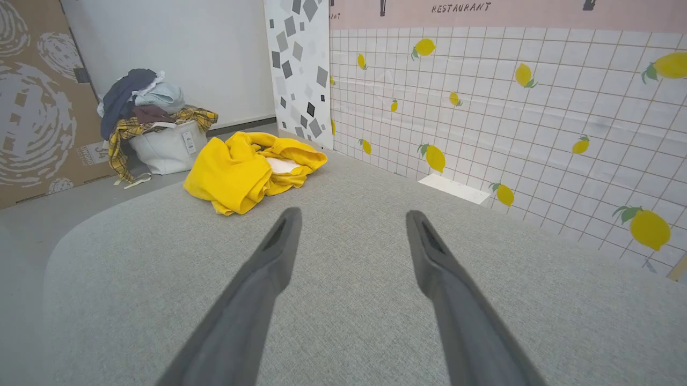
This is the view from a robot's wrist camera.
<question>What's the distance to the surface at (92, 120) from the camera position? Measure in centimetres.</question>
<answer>120.2</answer>
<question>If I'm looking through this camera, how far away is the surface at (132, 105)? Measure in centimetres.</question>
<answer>114.4</answer>
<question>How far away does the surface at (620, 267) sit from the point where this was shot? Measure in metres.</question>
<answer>0.281</answer>
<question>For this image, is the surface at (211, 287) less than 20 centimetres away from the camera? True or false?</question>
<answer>false</answer>
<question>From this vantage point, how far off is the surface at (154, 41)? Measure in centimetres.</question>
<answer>140.5</answer>
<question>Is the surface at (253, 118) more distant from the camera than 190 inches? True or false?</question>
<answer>false</answer>
